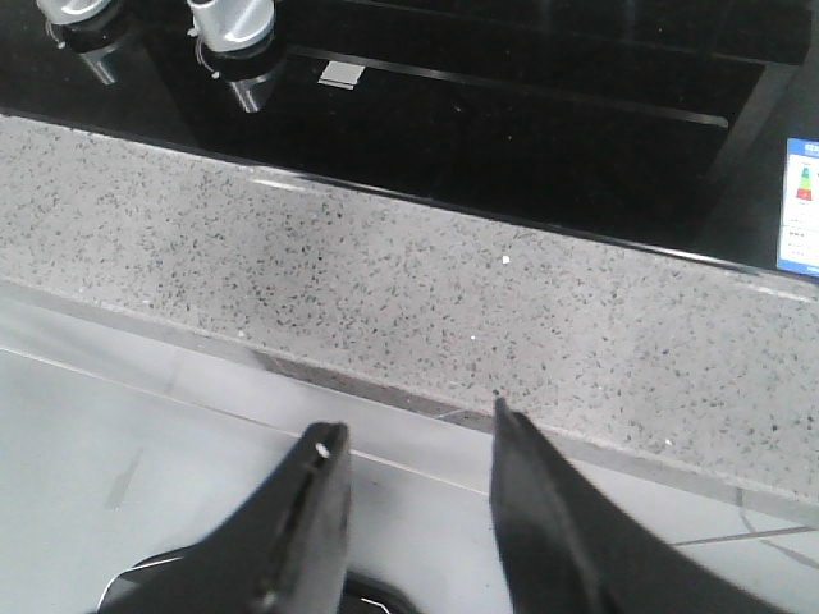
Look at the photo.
The estimated depth of the small coloured sticker from the camera is 26.7 centimeters.
The horizontal and vertical correction to target the small coloured sticker is 16.2 centimeters to the right and 1.2 centimeters up.
